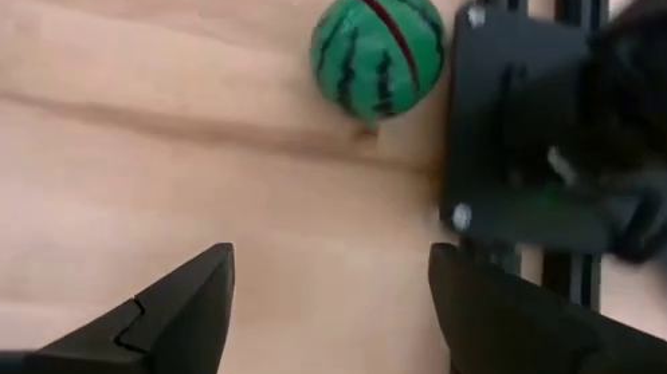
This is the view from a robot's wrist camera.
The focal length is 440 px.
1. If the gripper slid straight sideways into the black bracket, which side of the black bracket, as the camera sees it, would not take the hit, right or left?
Right
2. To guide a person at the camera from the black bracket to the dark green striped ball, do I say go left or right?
Left
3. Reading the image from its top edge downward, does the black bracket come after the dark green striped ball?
Yes
